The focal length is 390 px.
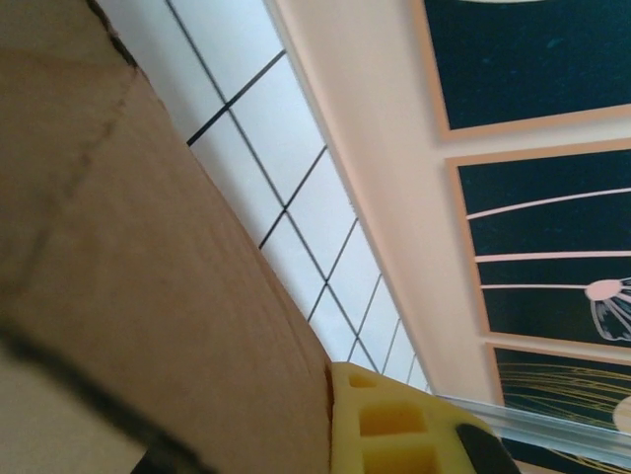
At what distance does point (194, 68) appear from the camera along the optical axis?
260mm

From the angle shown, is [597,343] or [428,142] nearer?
[428,142]

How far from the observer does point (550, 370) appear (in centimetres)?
60.0

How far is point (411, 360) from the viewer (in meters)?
0.62

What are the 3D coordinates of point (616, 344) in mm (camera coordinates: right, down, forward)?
(396, 137, 505)

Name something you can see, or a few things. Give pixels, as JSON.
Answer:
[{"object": "cardboard", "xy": [148, 296]}]

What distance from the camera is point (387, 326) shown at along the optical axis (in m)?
0.54

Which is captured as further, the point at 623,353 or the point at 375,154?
the point at 623,353

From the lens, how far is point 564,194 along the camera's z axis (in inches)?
15.11

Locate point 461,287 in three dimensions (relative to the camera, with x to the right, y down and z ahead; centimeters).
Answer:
(20.6, 6.7, 54.1)

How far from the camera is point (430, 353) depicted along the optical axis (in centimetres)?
69.2

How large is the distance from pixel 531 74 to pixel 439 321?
39.8 centimetres

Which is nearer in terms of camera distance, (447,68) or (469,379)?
(447,68)

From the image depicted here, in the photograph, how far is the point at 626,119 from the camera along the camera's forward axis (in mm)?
316

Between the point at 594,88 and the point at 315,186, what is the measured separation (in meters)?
0.24

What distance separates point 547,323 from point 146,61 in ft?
1.83

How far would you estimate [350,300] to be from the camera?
1.467 ft

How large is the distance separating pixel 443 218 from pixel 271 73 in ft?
0.86
